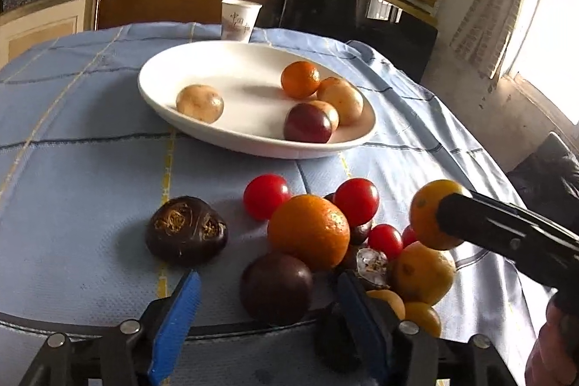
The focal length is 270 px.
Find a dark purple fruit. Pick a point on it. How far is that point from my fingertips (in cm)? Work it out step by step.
Where the fingertips would meet: pixel (268, 278), depth ≈ 13.1 cm
Dark purple fruit: pixel (276, 286), depth ≈ 12.2 cm
Forward = object depth - fingertip depth = 12.2 - 13.1 = -0.9 cm
Right of the fingertips ≈ 0.4 cm
Down from the fingertips ≈ 0.1 cm
Distance = sqrt(forward^2 + right^2 + down^2) = sqrt((-0.9)^2 + 0.4^2 + 0.1^2) = 1.0 cm
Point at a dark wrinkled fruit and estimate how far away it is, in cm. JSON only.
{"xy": [186, 233], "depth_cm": 14.2}
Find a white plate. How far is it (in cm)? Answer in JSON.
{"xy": [244, 72], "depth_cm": 32.4}
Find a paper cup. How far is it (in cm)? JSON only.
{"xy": [240, 15], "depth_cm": 37.8}
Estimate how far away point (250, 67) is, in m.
0.332
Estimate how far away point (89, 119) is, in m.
0.215
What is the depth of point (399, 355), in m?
0.067
